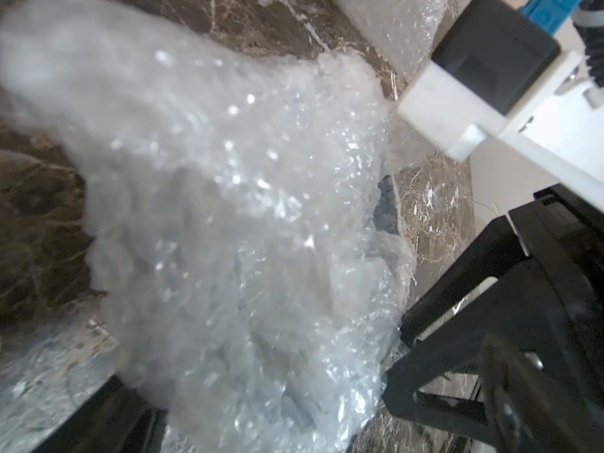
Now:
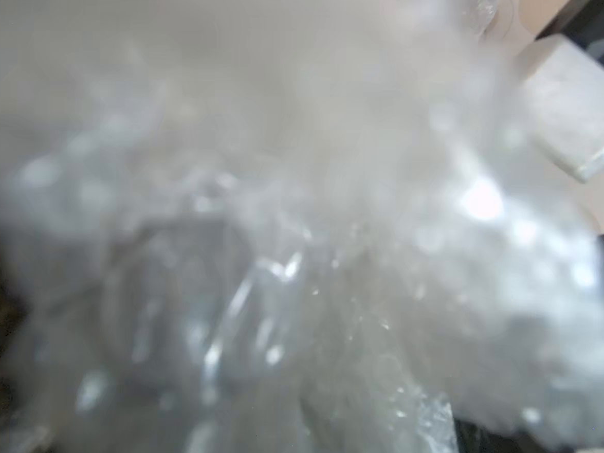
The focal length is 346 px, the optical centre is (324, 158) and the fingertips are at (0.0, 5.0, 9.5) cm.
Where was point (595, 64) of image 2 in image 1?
[451, 77]
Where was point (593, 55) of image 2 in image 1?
[450, 72]
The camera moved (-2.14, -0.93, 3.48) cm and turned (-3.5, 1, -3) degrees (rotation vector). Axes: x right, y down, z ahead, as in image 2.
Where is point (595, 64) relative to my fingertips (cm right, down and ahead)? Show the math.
In image 1: (451, 77)
Lens distortion: small
Corrected for the turn = (451, 77) rotated by (3.5, -1, 3) degrees = (451, 62)
Parallax in x = 451 - 595 = -144 px
Pixels from centre = 451 - 324 = 127 px
Depth = (focal length * move right - pixels from centre * move ahead) / parallax = (346 * (-2.14) - 127 * 3.48) / (-144) = (-740.44 - 441.96) / (-144) = -1182.4 / (-144) = 8.2 cm
Right of the camera = (x - centre x) * depth / focal length = (595 - 324) * 8.2 / 346 = 6.4 cm
Down from the camera = (y - centre y) * depth / focal length = (64 - 158) * 8.2 / 346 = -2.2 cm
Offset = (right, down, depth) - fingertips = (6.4, -2.2, 8.2) - (0.0, 5.0, 9.5) = (6.4, -7.2, -1.3) cm
Would the fingertips close on that exact spot? no
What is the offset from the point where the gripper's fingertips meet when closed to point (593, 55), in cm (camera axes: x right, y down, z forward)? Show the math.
In image 1: (450, 72)
Lens distortion: small
Corrected for the turn = (450, 72) rotated by (3.5, -1, 3) degrees = (450, 57)
Parallax in x = 450 - 593 = -143 px
Pixels from centre = 450 - 324 = 126 px
Depth = (focal length * move right - pixels from centre * move ahead) / parallax = (346 * (-2.14) - 126 * 3.48) / (-143) = (-740.44 - 438.48) / (-143) = -1178.92 / (-143) = 8.2 cm
Right of the camera ≈ 6.4 cm
Down from the camera ≈ -2.3 cm
Offset = (right, down, depth) - fingertips = (6.4, -2.3, 8.2) - (0.0, 5.0, 9.5) = (6.4, -7.3, -1.3) cm
Would the fingertips close on that exact spot? no
